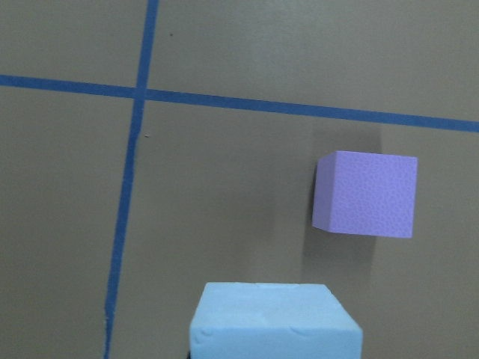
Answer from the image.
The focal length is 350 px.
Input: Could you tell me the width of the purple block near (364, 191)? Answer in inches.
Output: About 3.0 inches across.
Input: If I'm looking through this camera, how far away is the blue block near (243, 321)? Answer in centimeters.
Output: The camera is 13.5 centimeters from the blue block near (243, 321).
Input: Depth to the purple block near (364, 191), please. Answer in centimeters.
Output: It's 25.2 centimeters away.
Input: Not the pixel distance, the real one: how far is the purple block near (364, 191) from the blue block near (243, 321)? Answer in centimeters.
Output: ~15.4 centimeters
